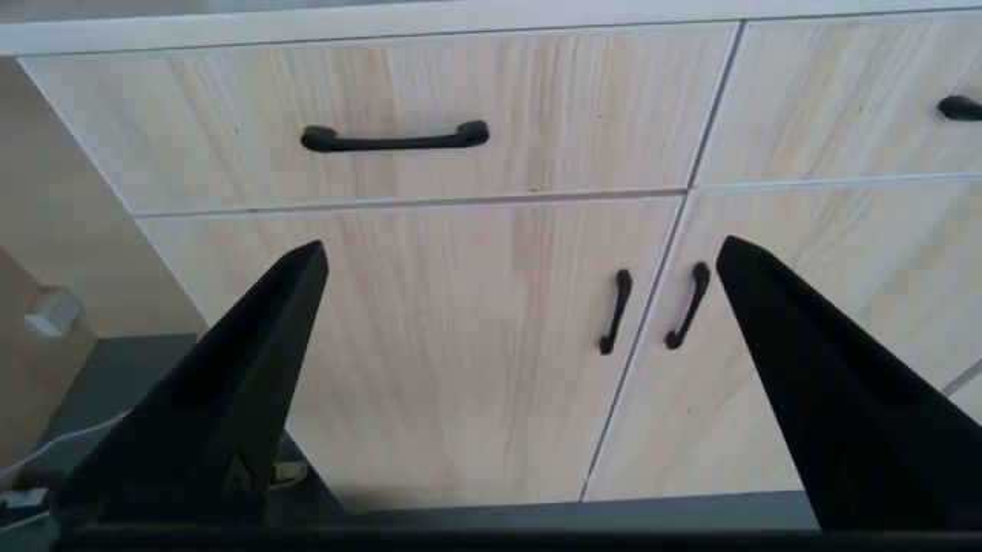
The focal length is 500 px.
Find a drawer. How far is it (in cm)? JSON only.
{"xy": [507, 114], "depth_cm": 36.8}
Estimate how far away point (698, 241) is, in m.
0.51
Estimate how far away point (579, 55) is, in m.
0.34
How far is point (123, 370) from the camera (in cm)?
125.0
